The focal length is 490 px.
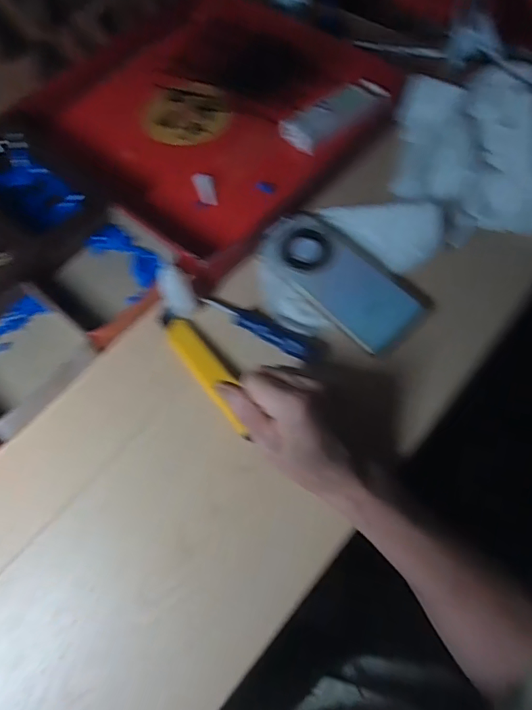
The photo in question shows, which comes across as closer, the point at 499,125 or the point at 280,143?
the point at 499,125

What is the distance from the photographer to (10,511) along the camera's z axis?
412mm

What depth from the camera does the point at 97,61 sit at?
62.3cm

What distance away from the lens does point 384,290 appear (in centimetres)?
48.5

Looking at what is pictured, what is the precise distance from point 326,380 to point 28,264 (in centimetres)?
32.1

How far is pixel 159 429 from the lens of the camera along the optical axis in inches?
17.37

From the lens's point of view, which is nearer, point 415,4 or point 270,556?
point 270,556

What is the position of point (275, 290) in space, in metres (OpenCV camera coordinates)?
(0.009, -0.065, 0.489)

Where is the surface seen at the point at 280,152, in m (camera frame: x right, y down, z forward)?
(0.017, -0.233, 0.563)

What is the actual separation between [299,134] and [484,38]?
24.3 cm

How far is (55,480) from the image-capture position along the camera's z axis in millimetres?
424

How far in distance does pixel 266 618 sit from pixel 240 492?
0.097 m

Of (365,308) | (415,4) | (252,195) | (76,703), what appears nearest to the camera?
(76,703)

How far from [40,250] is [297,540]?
0.377 m

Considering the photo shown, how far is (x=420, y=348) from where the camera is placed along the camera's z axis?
46.2 centimetres

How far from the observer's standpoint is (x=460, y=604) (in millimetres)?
360

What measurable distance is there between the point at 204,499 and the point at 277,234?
0.270m

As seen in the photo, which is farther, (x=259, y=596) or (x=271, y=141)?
(x=271, y=141)

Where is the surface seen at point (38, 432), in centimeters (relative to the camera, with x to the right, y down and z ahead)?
(-20.5, 7.0, 44.1)

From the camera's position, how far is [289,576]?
39.2 centimetres

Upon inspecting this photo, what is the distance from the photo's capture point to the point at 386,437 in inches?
16.58

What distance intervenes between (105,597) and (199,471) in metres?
0.119

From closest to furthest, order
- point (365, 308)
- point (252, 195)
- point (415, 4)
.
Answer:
point (365, 308), point (252, 195), point (415, 4)
